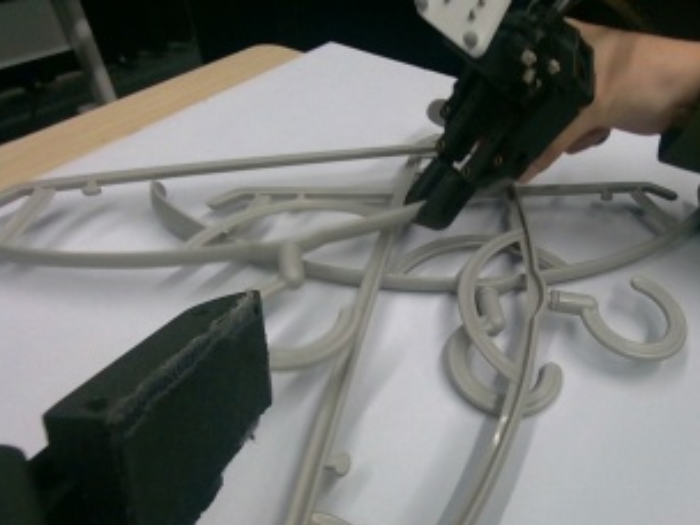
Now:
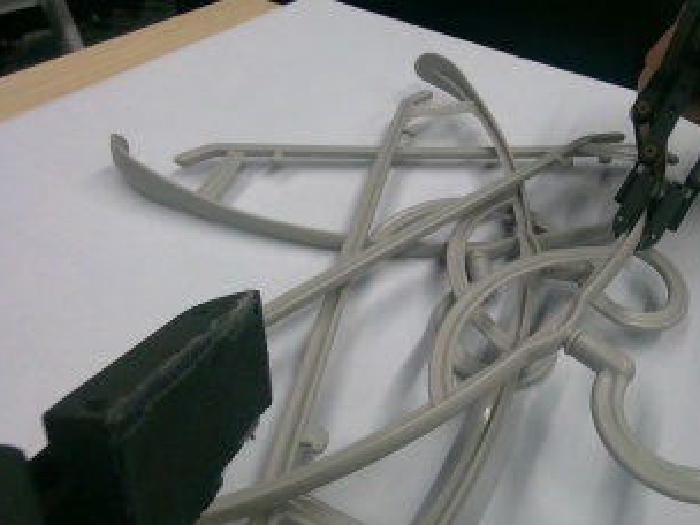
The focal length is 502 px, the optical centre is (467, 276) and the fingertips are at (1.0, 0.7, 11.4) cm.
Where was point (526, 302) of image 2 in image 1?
[532, 334]
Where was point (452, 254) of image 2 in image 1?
[463, 289]
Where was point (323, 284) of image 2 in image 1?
[345, 318]
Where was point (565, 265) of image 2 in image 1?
[568, 299]
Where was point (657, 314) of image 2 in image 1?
[656, 344]
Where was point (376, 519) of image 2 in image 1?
out of view
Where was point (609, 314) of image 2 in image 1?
[610, 345]
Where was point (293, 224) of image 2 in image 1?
[316, 262]
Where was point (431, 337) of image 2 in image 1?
[444, 367]
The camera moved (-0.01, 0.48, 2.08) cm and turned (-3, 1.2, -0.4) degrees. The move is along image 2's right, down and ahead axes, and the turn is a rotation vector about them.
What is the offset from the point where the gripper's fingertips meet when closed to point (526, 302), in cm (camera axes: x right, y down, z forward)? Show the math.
Match in image 1: (532, 334)
Lens distortion: small
With the camera's turn undone = (532, 334) rotated by (3, -1.2, 0.4) degrees = (521, 308)
Shift in y = 308 − 302 = 6 px, too small to triangulate
Depth ≈ 26.3 cm
Right of the camera = (x − centre x) × depth ÷ focal length = (526 − 467) × 26.3 ÷ 502 = 3.1 cm
Down from the camera = (y − centre y) × depth ÷ focal length = (302 − 276) × 26.3 ÷ 502 = 1.4 cm
From the fingertips = (right, down, depth) − fingertips = (3.1, 1.4, 26.3) − (1.0, 0.7, 11.4) = (2.1, 0.7, 14.9) cm
Would closing now pinch that exact spot? no
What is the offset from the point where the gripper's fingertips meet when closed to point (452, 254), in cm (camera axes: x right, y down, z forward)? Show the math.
Match in image 1: (463, 289)
Lens distortion: small
With the camera's turn undone = (463, 289) rotated by (3, -1.2, 0.4) degrees = (452, 263)
Shift in y = 263 − 254 = 9 px, too small to triangulate
Depth ≈ 28.1 cm
Right of the camera = (x − centre x) × depth ÷ focal length = (452 − 467) × 28.1 ÷ 502 = -0.8 cm
Down from the camera = (y − centre y) × depth ÷ focal length = (254 − 276) × 28.1 ÷ 502 = -1.2 cm
From the fingertips = (right, down, depth) − fingertips = (-0.8, -1.2, 28.1) − (1.0, 0.7, 11.4) = (-1.8, -1.9, 16.7) cm
Would closing now pinch that exact spot? no
